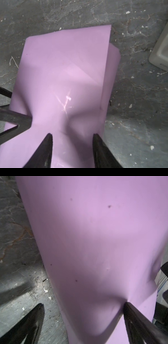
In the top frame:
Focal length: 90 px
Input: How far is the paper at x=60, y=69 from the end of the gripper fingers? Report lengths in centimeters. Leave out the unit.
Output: 7.1
